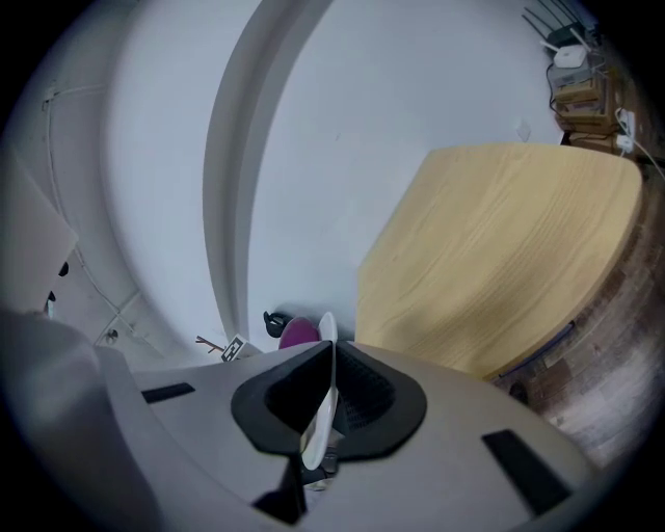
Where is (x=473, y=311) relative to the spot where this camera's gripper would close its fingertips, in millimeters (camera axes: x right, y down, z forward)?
(211, 14, 72)

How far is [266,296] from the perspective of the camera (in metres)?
1.077

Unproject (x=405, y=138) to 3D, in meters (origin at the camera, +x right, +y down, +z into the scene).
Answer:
(0.262, -0.459, 0.447)

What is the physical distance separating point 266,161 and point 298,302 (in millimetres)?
852

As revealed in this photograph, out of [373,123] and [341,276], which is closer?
[373,123]

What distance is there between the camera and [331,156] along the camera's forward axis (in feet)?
1.748

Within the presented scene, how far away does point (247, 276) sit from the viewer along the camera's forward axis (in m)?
0.992

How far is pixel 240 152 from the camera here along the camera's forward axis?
541 mm

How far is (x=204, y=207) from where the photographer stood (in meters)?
0.553

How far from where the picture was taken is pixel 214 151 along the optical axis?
1.405 ft

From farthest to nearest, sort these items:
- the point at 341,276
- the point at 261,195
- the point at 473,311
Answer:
the point at 341,276
the point at 261,195
the point at 473,311

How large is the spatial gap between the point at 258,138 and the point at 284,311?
1.082m

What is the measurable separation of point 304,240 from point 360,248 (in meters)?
0.272

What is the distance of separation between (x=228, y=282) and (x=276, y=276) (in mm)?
382

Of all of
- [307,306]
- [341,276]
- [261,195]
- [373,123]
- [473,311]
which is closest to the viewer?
[473,311]

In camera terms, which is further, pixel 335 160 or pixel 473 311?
pixel 335 160

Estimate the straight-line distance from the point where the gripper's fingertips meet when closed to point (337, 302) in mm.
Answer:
888

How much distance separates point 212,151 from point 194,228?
46.1 centimetres

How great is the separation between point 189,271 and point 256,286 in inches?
21.15

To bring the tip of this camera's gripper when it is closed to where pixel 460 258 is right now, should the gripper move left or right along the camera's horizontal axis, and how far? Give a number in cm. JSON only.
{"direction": "right", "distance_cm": 24.3}

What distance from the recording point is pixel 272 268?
91.1 cm

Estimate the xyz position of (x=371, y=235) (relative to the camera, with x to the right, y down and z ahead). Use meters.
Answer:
(0.171, -0.134, 0.685)

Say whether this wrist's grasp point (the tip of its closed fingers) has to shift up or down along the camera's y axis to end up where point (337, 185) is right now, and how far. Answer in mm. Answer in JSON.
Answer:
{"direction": "up", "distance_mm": 375}

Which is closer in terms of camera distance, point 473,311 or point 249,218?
point 473,311

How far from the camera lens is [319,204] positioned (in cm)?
64.9

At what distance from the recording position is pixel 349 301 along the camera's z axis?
94.7 cm

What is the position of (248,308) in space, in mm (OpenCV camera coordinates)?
(-718, 365, 1220)
